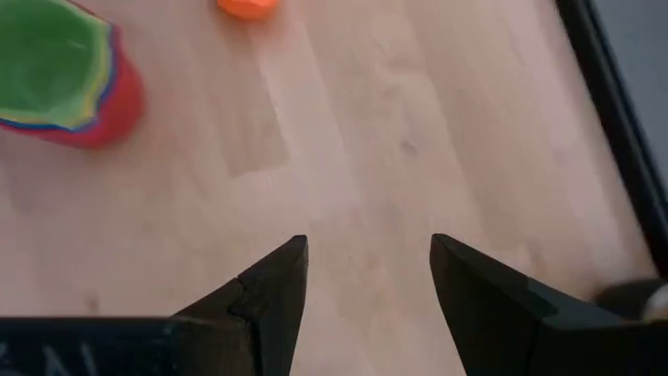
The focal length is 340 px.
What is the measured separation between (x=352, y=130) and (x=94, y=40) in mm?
182

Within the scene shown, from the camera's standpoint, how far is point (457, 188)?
29.4 cm

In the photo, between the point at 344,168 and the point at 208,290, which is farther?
the point at 344,168

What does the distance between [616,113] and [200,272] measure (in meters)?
0.397

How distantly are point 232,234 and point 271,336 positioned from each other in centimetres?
19.8

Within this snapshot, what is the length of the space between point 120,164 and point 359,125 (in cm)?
18.5

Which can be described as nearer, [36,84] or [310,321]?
[36,84]

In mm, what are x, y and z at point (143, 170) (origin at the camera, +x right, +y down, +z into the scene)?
(-142, -14, 250)

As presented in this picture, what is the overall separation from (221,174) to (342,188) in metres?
0.095

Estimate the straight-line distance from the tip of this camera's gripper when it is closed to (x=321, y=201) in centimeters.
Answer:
16.4

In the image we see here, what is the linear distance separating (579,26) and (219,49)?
0.340 m

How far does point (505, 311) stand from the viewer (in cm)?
6.7

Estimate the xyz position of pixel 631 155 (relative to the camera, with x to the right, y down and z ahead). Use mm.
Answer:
(282, -33, 320)

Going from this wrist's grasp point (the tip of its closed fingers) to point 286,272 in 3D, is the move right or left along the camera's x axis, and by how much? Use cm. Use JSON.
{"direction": "left", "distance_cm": 2.2}

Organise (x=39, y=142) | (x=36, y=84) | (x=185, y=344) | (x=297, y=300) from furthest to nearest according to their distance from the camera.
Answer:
(x=39, y=142) > (x=36, y=84) > (x=297, y=300) > (x=185, y=344)

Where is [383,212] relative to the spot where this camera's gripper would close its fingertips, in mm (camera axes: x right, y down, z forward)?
(29, 0, 170)

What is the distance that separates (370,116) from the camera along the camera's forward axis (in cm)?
28.7

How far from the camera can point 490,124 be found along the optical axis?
307 millimetres

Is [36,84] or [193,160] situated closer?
[36,84]

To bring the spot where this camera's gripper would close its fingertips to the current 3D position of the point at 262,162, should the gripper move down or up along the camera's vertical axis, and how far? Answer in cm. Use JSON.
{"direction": "up", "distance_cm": 4.0}

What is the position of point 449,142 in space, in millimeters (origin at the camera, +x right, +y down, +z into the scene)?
(100, -42, 298)

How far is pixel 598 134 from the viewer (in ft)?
1.076

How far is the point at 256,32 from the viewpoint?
27.8cm

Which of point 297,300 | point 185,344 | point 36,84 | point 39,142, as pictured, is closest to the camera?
point 185,344

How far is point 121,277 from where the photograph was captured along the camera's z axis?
9.40 inches

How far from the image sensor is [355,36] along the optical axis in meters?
0.294

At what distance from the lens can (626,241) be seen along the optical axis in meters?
0.318
